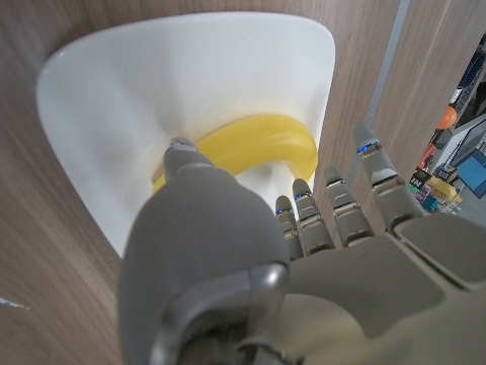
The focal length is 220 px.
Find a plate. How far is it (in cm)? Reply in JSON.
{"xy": [146, 82], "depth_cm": 12.7}
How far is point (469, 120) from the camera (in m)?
1.25
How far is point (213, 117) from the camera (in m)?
0.17
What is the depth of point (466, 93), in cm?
88.5
